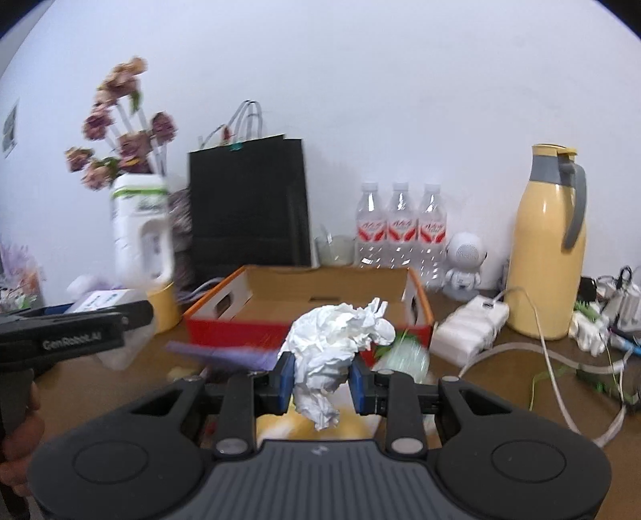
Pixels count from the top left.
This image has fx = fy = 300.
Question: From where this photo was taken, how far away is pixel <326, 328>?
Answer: about 13.0cm

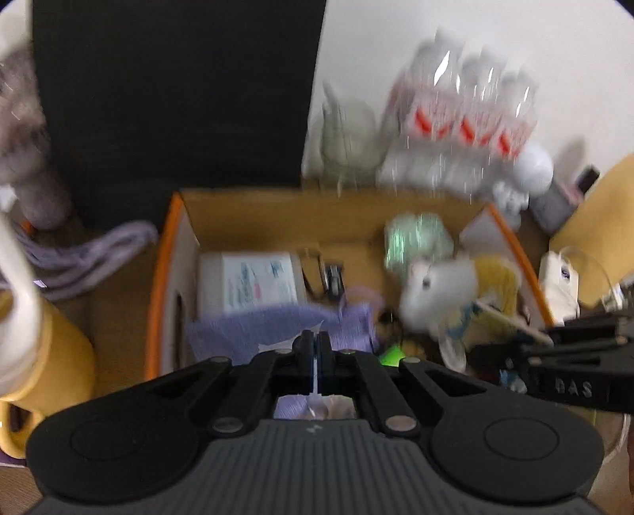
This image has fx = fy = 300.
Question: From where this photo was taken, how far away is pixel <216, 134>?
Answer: about 21.2cm

